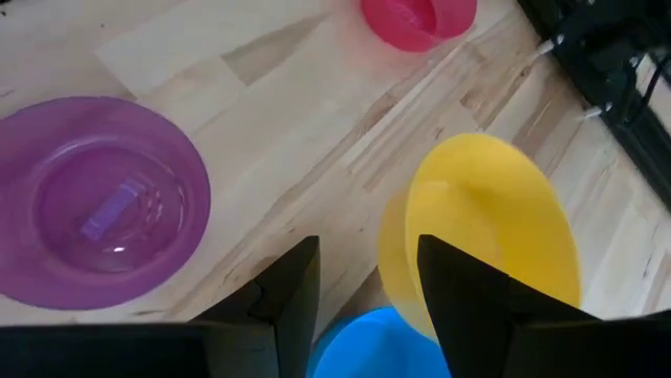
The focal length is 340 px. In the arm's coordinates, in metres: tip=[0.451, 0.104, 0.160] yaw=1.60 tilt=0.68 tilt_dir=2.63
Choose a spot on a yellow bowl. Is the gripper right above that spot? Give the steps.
Yellow bowl: pixel (478, 201)
Spot straight below the gripper: (271, 257)
Error right in the picture ≈ 0.106 m
Error up in the picture ≈ 0.034 m
Picture right, in the arm's axes = (cos(yaw), sin(yaw)) = (cos(1.60), sin(1.60)) = (-0.029, 1.000)
Picture up, in the arm's axes = (-sin(yaw), cos(yaw)) = (-1.000, -0.029)
Move = error right × picture right + error up × picture up = 0.106 × (-0.029, 1.000) + 0.034 × (-1.000, -0.029) = (-0.037, 0.105) m
Target = tip + move = (0.451, 0.104) + (-0.037, 0.105) = (0.414, 0.209) m
Distance to move = √((-0.037)² + 0.105²) = 0.111 m
Lined up (within 0.02 m)? 0.111 ≥ 0.02, so no
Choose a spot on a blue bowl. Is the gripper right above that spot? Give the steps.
Blue bowl: pixel (371, 347)
Spot straight below the gripper: (271, 257)
Error right in the picture ≈ 0.086 m
Error up in the picture ≈ -0.071 m
Picture right, in the arm's axes = (cos(yaw), sin(yaw)) = (cos(1.60), sin(1.60)) = (-0.029, 1.000)
Picture up, in the arm's axes = (-sin(yaw), cos(yaw)) = (-1.000, -0.029)
Move = error right × picture right + error up × picture up = 0.086 × (-0.029, 1.000) + (-0.071) × (-1.000, -0.029) = (0.069, 0.088) m
Target = tip + move = (0.451, 0.104) + (0.069, 0.088) = (0.520, 0.192) m
Distance to move = √(0.069² + 0.088²) = 0.112 m
Lined up (within 0.02 m)? 0.112 ≥ 0.02, so no
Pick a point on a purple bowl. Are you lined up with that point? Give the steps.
Purple bowl: pixel (106, 184)
Spot straight below the gripper: (271, 257)
Error right in the picture ≈ -0.113 m
Error up in the picture ≈ 0.046 m
Picture right, in the arm's axes = (cos(yaw), sin(yaw)) = (cos(1.60), sin(1.60)) = (-0.029, 1.000)
Picture up, in the arm's axes = (-sin(yaw), cos(yaw)) = (-1.000, -0.029)
Move = error right × picture right + error up × picture up = -0.113 × (-0.029, 1.000) + 0.046 × (-1.000, -0.029) = (-0.043, -0.114) m
Target = tip + move = (0.451, 0.104) + (-0.043, -0.114) = (0.408, -0.010) m
Distance to move = √((-0.043)² + (-0.114)²) = 0.122 m
Lined up (within 0.02 m)? 0.122 ≥ 0.02, so no
